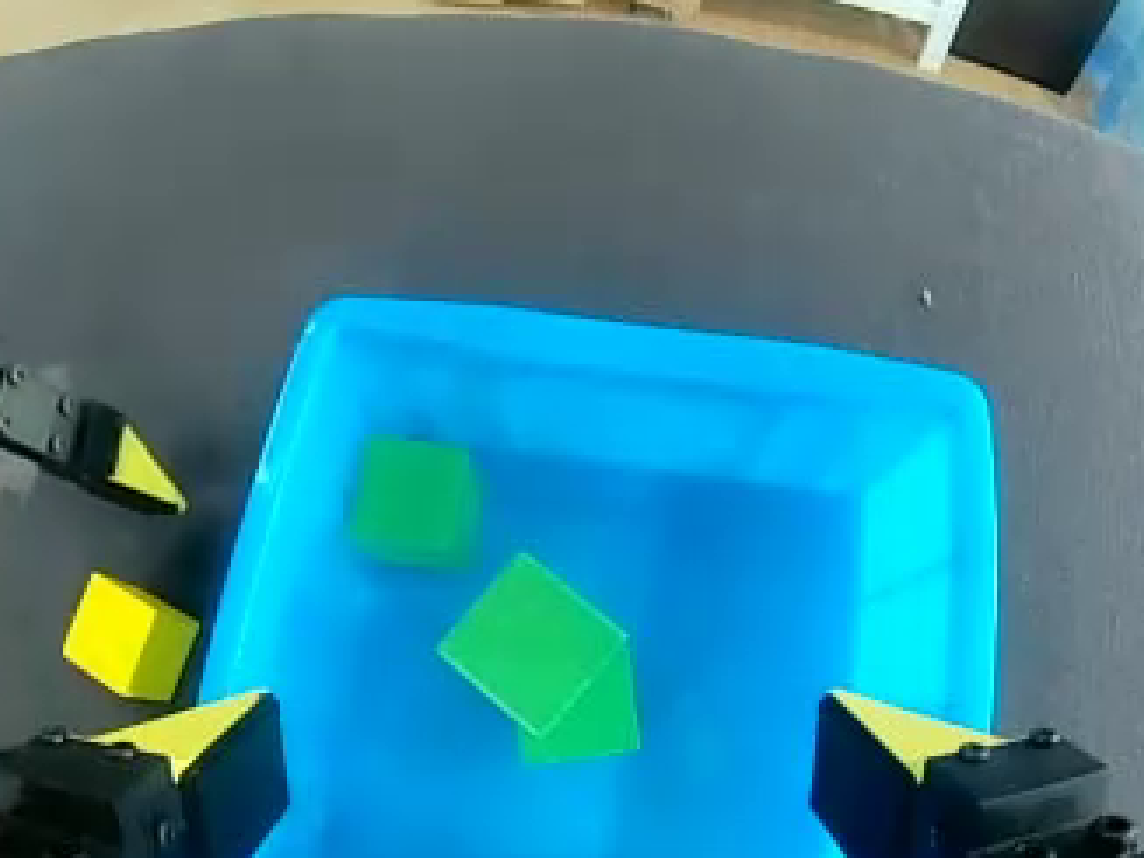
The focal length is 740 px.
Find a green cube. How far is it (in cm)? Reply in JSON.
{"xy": [418, 513], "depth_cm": 20.6}
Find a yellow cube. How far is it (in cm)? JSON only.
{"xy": [127, 635], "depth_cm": 18.9}
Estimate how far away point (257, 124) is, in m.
0.30
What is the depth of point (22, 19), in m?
1.62
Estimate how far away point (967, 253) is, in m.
0.25
